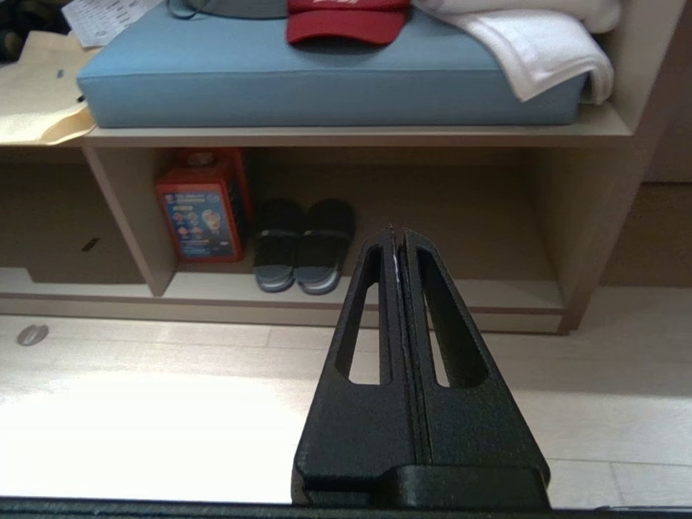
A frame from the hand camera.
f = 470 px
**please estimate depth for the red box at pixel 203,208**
0.923m

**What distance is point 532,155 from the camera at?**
1.081m

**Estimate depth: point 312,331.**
0.957m

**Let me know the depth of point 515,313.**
0.883m

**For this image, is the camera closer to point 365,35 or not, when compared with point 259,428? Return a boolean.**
true

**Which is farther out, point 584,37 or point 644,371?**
point 644,371

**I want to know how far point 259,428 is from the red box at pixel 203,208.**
0.427m

